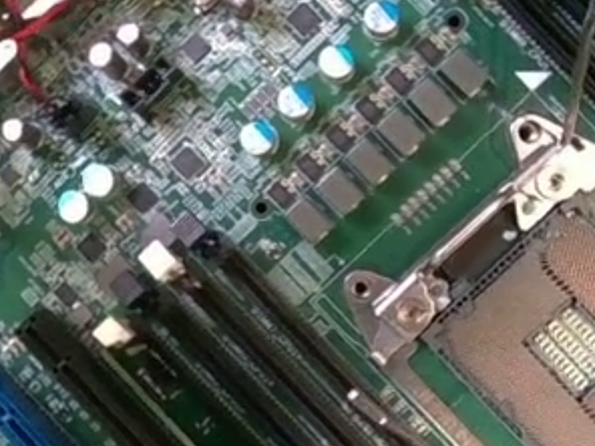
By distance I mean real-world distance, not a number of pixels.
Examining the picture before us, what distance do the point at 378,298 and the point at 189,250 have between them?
50 millimetres

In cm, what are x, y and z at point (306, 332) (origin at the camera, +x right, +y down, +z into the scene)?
(0.2, 2.8, 19.7)

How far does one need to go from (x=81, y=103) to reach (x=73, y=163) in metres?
0.02

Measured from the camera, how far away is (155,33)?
0.20 metres

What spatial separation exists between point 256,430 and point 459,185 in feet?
0.27

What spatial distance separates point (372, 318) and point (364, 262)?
1.4 centimetres

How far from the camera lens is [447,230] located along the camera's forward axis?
202 mm

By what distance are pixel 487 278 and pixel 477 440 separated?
0.04m

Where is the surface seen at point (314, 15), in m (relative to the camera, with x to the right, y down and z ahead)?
(0.004, -0.052, 0.203)

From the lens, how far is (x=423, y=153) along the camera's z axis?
0.20m

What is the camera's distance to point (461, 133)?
20.1 cm

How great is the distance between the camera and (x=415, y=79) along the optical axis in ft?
0.66

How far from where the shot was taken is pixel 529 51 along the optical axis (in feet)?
0.66

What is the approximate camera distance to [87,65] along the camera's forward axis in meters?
0.21

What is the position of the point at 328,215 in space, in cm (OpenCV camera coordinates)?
(0.8, -0.2, 20.1)

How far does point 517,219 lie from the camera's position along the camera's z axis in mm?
199

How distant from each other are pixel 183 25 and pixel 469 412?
0.403 feet

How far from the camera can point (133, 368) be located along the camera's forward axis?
6.98 inches
